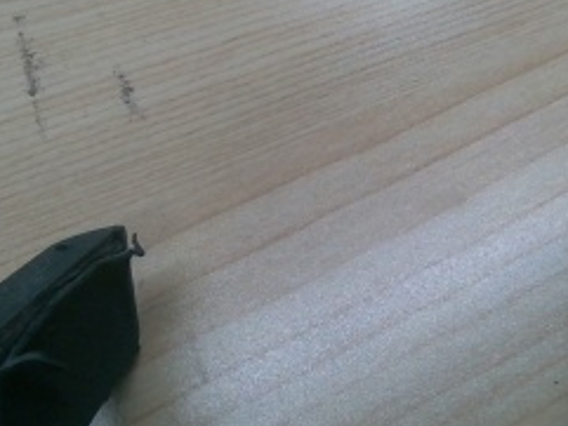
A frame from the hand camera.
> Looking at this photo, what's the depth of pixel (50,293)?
roughly 7 cm
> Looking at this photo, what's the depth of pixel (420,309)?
roughly 10 cm
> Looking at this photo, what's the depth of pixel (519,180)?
roughly 11 cm
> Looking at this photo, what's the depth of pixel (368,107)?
roughly 12 cm
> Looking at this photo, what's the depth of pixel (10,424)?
roughly 6 cm
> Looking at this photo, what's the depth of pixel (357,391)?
roughly 10 cm
